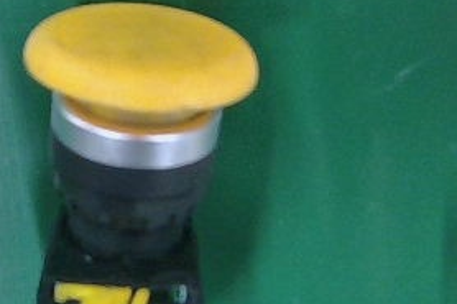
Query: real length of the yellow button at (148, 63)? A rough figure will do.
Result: about 4 cm
